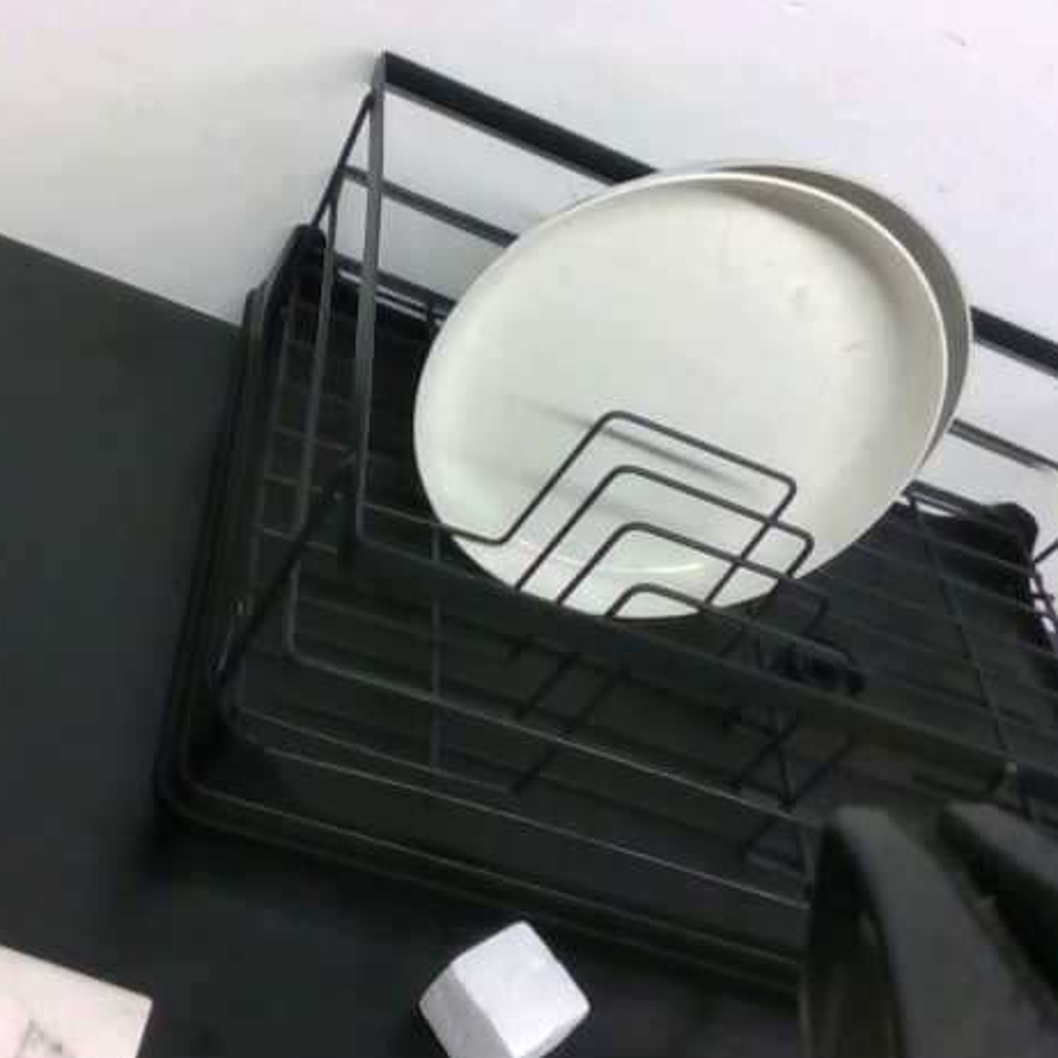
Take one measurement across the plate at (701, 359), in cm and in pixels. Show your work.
True size ≈ 20.2 cm
Edge pixels: (439, 515), (924, 273)
Size in pixels = √((924 − 439)² + (515 − 273)²) = 542 px
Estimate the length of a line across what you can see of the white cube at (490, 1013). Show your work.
True size ≈ 4.4 cm
Edge pixels: (446, 1047), (558, 963)
Size in pixels = √((558 − 446)² + (1047 − 963)²) = 140 px
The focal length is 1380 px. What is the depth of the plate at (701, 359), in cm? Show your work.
Depth = focal length × true size ÷ size in pixels = 1380 × 20.2 ÷ 542 = 51.4 cm
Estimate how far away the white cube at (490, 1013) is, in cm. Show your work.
Depth = focal length × true size ÷ size in pixels = 1380 × 4.4 ÷ 140 = 43.4 cm
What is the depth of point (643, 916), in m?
0.489
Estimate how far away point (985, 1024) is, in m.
0.079
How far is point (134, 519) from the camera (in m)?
0.558
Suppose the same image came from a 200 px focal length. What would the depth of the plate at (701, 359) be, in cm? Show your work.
Depth = focal length × true size ÷ size in pixels = 200 × 20.2 ÷ 542 = 7.5 cm
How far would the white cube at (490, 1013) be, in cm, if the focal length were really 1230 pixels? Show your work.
Depth = focal length × true size ÷ size in pixels = 1230 × 4.4 ÷ 140 = 38.7 cm
